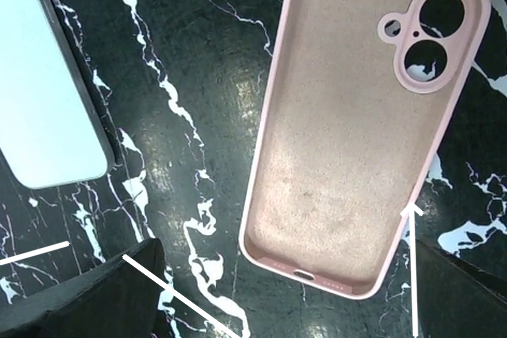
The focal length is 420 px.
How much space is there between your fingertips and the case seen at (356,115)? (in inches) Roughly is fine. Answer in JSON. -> {"result_in": 3}
